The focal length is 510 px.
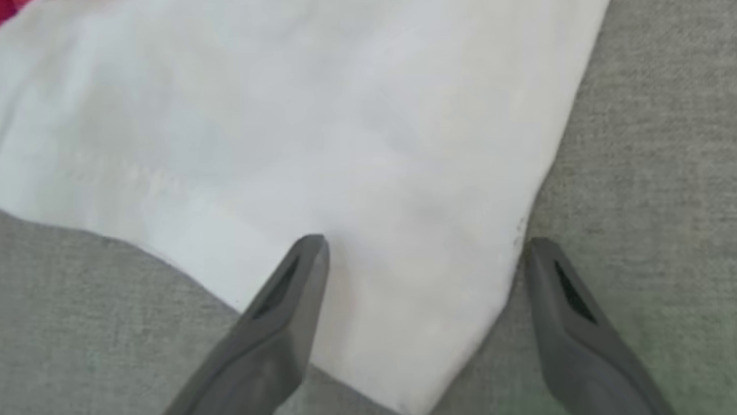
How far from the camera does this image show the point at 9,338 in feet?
0.471

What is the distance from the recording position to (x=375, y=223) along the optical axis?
0.101m

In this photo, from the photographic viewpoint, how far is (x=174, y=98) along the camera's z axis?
0.108 m

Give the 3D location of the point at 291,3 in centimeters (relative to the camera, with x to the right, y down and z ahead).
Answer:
(-1.6, -4.2, 10.3)

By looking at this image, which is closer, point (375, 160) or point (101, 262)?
point (375, 160)

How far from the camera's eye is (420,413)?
0.321 ft

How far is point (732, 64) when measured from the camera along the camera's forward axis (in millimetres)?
89

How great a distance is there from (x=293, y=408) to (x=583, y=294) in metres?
0.065

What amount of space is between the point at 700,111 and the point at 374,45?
0.216ft

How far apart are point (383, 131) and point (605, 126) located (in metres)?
0.045

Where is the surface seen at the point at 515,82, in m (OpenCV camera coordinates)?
(0.029, -0.025, 0.096)

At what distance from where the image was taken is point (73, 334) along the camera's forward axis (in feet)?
0.443

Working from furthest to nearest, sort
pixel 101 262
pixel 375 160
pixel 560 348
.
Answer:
pixel 101 262
pixel 375 160
pixel 560 348

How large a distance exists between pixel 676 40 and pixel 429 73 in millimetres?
51

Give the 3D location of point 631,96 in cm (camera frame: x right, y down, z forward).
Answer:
(5.3, -2.2, 9.4)

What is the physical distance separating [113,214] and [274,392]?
0.200ft

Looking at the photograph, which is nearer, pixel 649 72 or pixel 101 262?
pixel 649 72

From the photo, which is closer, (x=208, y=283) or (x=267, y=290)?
(x=267, y=290)

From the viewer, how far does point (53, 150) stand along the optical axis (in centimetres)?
11.0

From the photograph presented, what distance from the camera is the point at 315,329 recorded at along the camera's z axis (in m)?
0.095

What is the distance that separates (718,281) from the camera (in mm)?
83

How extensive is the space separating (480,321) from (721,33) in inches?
2.95

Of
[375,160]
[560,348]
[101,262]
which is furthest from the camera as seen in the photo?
[101,262]
